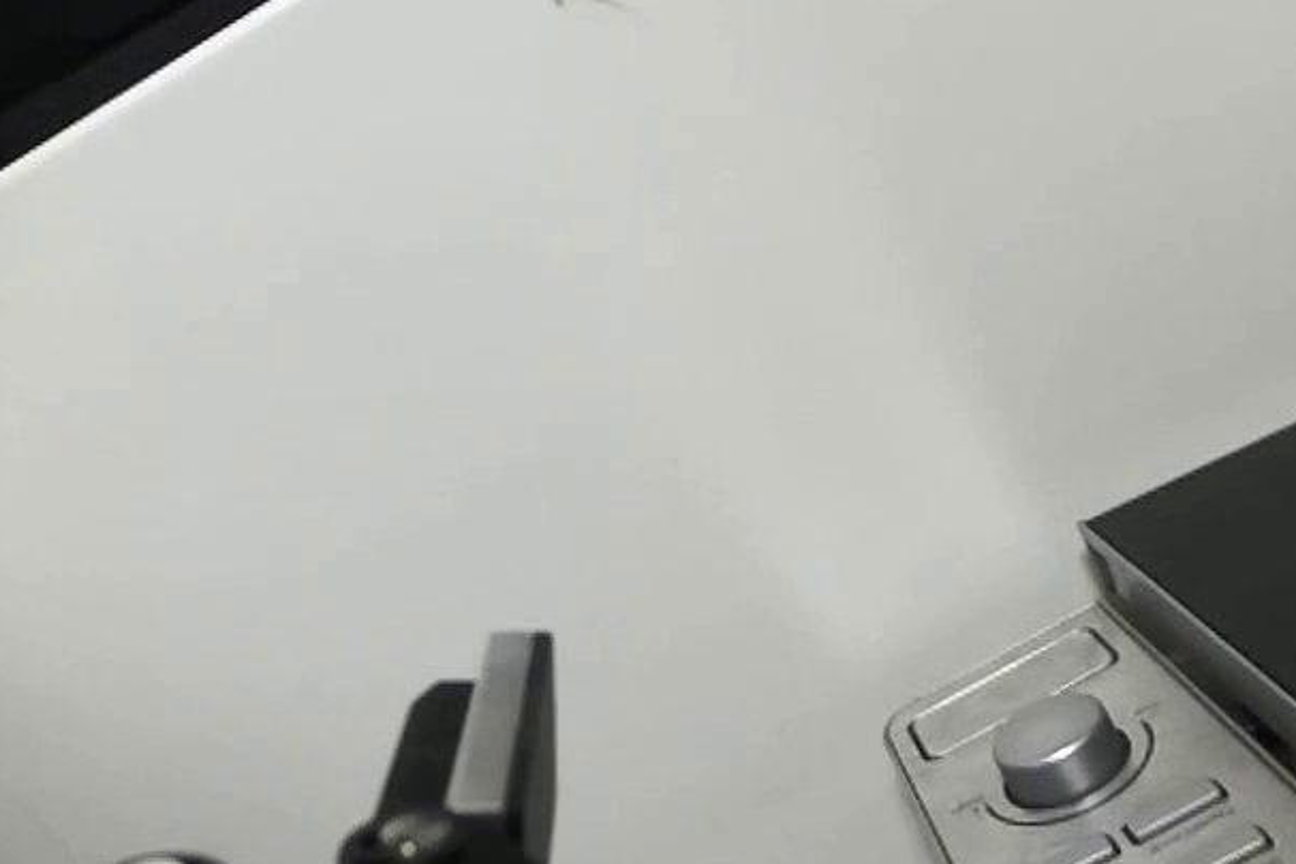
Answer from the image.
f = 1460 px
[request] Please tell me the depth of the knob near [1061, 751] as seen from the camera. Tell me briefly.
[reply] Somewhere near 0.359 m.
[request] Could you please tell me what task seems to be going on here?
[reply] The gripper seems to be over a mostly clear white surface near a control panel, perhaps about to operate it, though no contact is visible yet.
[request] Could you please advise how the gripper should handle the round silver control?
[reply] Grip it gently by its sides and turn it slowly, without pressing the nearby buttons.
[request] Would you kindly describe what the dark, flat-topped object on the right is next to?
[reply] It is next to a silver panel with a round knob and several buttons.
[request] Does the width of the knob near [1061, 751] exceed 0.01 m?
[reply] yep
